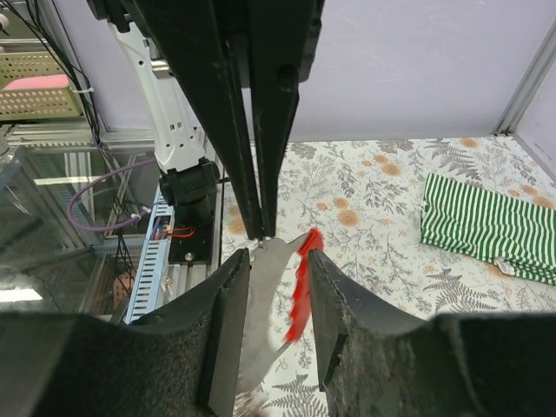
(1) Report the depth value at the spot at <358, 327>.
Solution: The camera is separated from the spot at <358, 327> by 6.7cm.
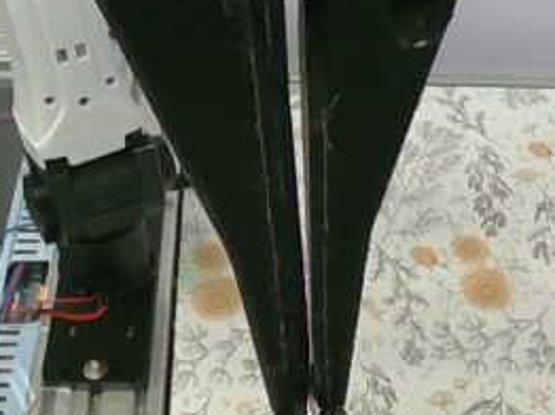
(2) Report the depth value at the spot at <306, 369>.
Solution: The camera is separated from the spot at <306, 369> by 14.1cm.
